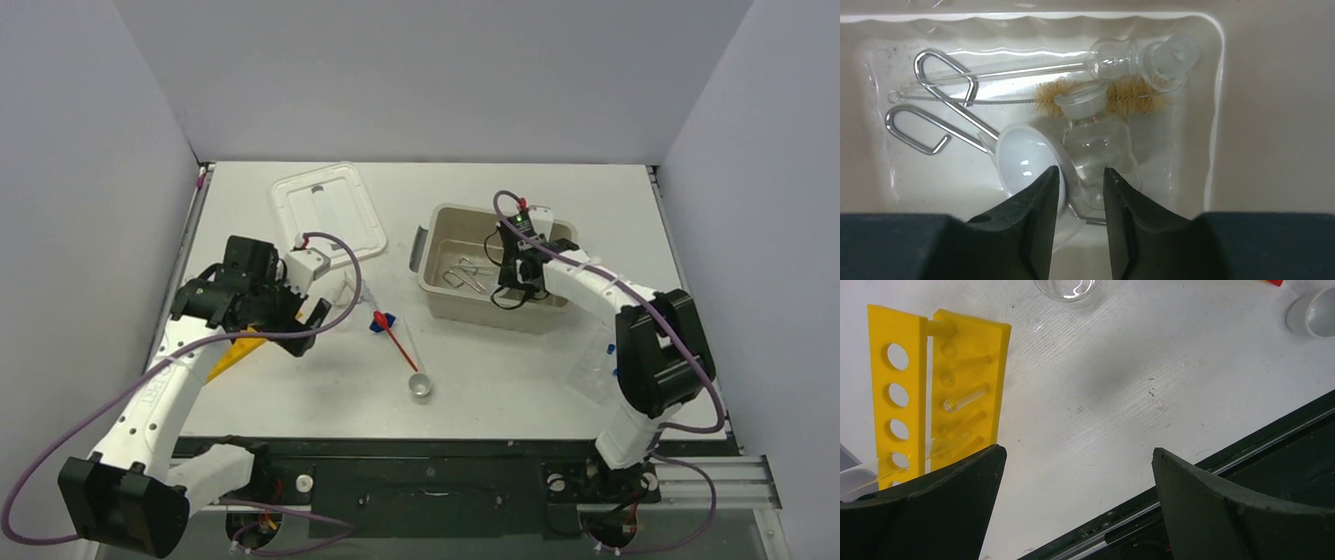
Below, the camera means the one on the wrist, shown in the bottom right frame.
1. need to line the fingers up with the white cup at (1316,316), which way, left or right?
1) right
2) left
1
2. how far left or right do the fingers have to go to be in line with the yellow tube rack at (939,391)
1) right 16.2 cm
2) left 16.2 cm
2
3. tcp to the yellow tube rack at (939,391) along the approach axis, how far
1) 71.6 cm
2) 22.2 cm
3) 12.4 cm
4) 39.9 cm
3
